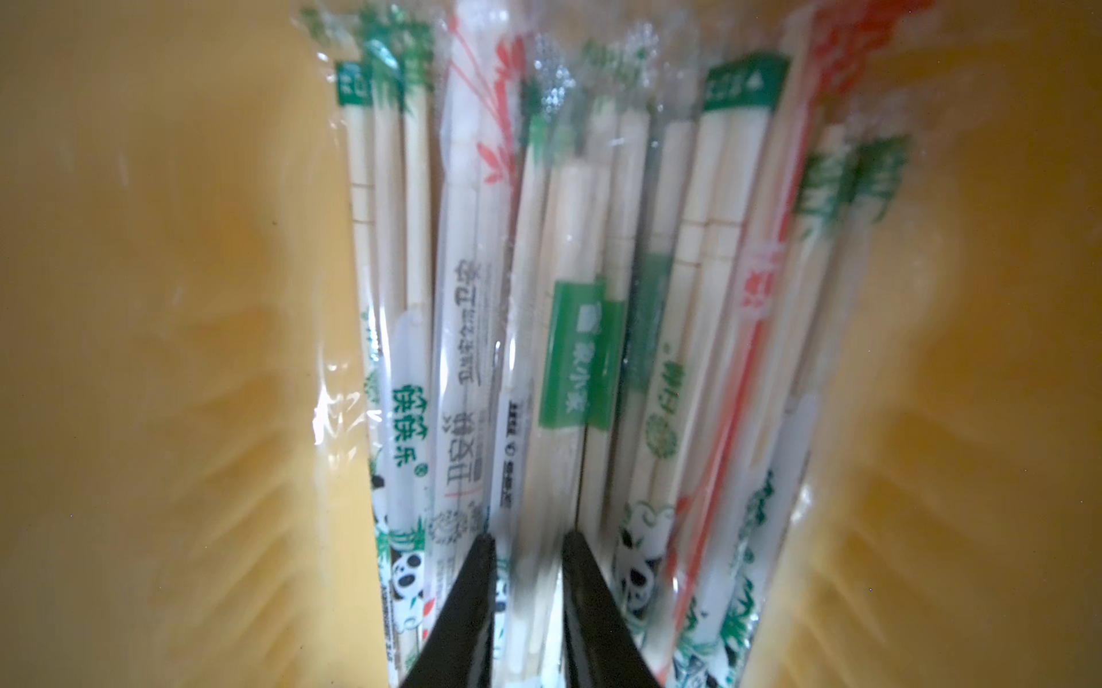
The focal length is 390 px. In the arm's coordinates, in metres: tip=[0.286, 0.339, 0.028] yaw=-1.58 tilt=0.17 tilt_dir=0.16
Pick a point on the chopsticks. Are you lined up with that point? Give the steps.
Chopsticks: pixel (686, 268)
Spot straight below the gripper: (539, 559)
Offset right in the image ≈ 0.025 m
Offset up in the image ≈ 0.067 m
Image right, in the arm's axes = (cos(yaw), sin(yaw)) = (cos(-1.58), sin(-1.58)) = (-0.009, -1.000)
Image up, in the arm's axes = (-sin(yaw), cos(yaw)) = (1.000, -0.009)
Move = offset right · image right + offset up · image up = 0.025 · (-0.009, -1.000) + 0.067 · (1.000, -0.009) = (0.067, -0.026) m
New position = tip + move = (0.286, 0.339) + (0.067, -0.026) = (0.353, 0.313) m
Distance to move = √(0.067² + (-0.026)²) = 0.072 m
Lined up (within 0.02 m)? 0.072 ≥ 0.02, so no
